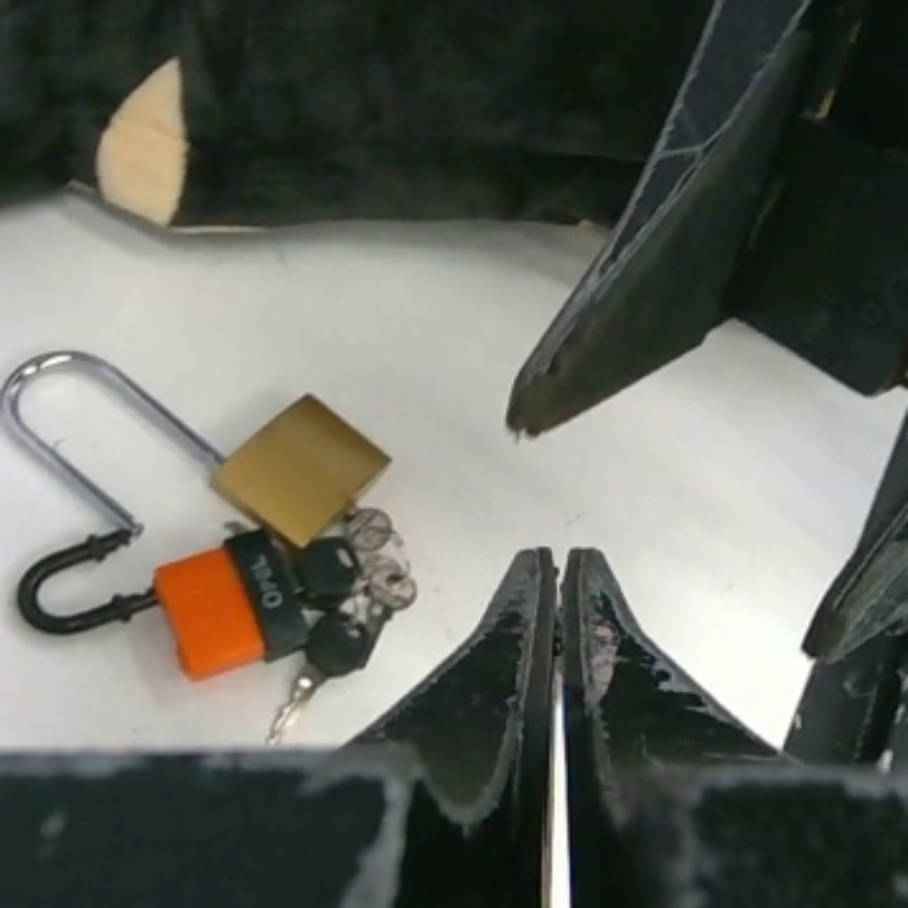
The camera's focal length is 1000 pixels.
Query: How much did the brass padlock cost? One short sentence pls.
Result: I can't tell the padlock's price from the photo.
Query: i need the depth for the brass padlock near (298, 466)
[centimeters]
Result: Approximately 38.4 centimetres.
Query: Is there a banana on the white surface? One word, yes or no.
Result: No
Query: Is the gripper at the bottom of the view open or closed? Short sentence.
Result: The gripper at the bottom is closed, or very nearly so.
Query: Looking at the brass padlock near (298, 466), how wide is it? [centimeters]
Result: Around 4.8 centimetres across.
